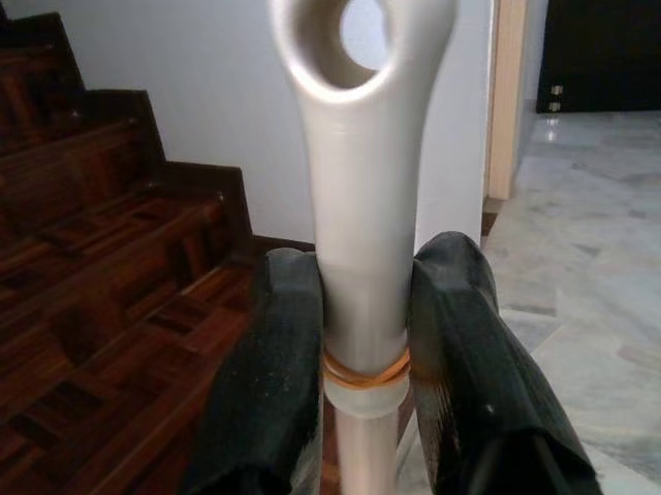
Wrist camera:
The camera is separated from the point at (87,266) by 0.808 m.
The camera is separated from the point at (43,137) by 0.970 m.
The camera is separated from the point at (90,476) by 0.594 m.
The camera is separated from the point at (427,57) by 0.060 m.
